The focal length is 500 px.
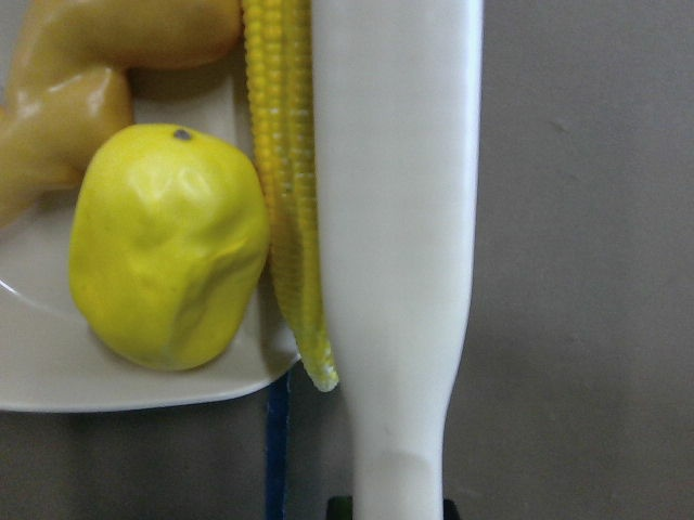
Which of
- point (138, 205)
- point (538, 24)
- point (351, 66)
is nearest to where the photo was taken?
point (351, 66)

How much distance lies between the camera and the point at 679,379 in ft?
0.741

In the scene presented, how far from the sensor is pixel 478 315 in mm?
218

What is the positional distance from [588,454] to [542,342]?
64mm

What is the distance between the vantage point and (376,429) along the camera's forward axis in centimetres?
11.0

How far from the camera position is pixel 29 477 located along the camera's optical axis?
241 mm

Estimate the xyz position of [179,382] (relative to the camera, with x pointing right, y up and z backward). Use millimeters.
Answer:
(-69, -51, -204)

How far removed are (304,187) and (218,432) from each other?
0.142 meters

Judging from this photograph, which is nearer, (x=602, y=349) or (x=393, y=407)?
(x=393, y=407)

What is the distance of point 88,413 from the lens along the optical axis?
0.758 ft

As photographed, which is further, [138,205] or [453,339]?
[138,205]

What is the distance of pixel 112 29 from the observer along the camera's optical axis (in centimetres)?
15.6

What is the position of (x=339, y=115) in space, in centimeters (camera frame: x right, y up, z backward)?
(-0.2, 2.9, -10.2)

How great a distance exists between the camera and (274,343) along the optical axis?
0.208 m

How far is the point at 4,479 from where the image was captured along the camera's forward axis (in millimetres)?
241

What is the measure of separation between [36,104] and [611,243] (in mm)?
220

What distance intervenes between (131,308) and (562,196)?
166 mm

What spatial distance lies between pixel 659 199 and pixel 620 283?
3.7 cm

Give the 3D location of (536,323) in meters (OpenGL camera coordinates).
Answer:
(0.082, -0.028, -0.219)

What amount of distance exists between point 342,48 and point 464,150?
0.032 meters

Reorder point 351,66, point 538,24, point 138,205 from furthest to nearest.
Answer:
point 538,24 > point 138,205 > point 351,66

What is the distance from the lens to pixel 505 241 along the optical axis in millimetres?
208
